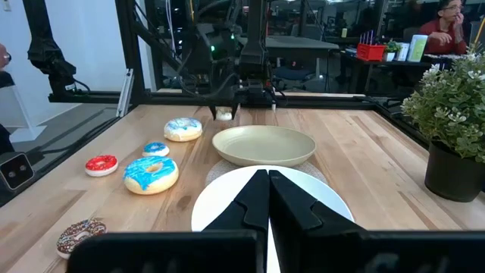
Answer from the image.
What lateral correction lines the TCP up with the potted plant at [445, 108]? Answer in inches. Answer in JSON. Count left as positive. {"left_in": -9.9}
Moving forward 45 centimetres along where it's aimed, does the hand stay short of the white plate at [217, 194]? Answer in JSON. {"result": false}
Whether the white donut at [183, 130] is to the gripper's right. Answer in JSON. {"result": false}
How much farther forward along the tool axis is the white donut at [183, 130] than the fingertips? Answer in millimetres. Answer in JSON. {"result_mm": 406}
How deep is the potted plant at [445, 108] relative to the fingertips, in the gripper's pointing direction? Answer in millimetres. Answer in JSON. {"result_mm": 221}
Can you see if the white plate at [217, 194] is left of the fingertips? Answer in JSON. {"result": true}
